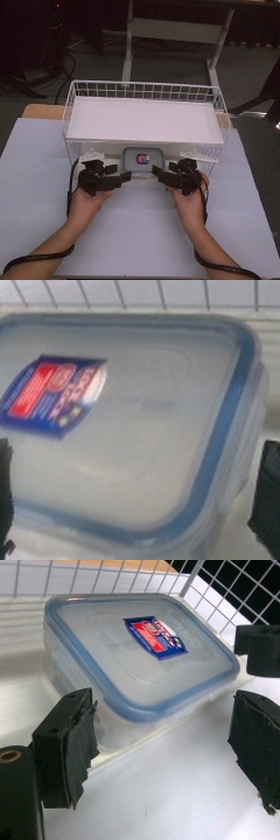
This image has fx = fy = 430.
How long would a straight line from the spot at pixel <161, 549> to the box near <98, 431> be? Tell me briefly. Around 4.5 cm.
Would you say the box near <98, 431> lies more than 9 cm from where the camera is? yes
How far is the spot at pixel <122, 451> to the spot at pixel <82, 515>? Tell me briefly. Close to 2.3 cm.
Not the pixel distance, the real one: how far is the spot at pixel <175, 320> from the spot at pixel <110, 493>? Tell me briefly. Around 7.2 cm, point to point.
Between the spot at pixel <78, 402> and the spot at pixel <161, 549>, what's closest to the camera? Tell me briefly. The nearer one is the spot at pixel <161, 549>.
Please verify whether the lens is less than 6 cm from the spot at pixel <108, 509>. no
